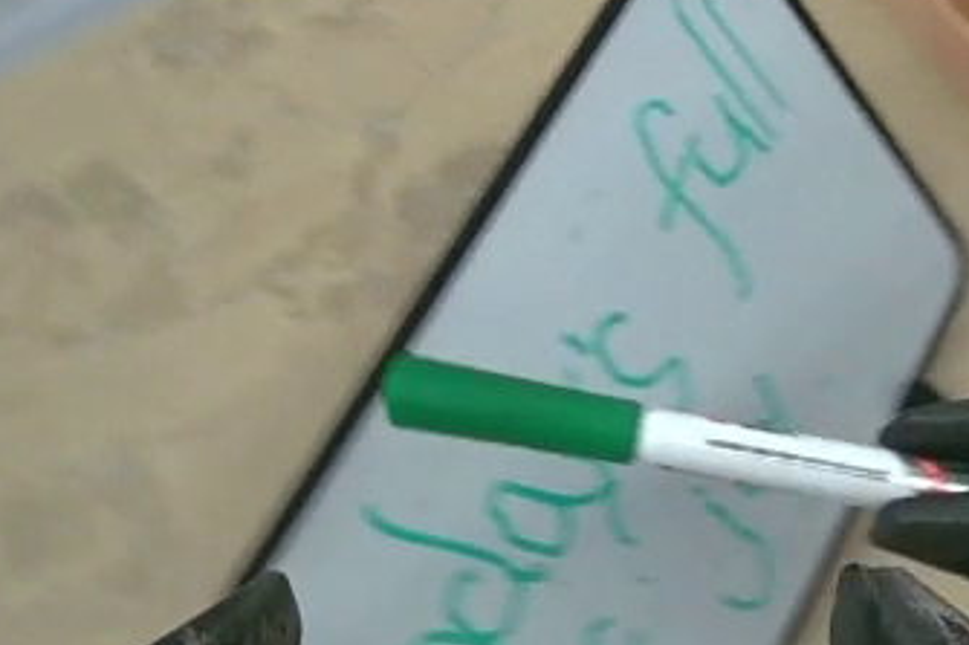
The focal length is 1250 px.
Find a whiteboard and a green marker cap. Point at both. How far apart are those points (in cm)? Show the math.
Whiteboard: at (710, 264), depth ≈ 40.9 cm
Green marker cap: at (444, 400), depth ≈ 19.9 cm
Difference across the image ≈ 6.7 cm
Depth difference = 40.9 - 19.9 = 21.0 cm
Total distance = sqrt(difference across the image^2 + depth difference^2) = sqrt(6.7^2 + 21.0^2) = 22.0 cm
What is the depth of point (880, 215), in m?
0.467
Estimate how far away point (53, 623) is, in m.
0.515
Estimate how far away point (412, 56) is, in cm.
60.9
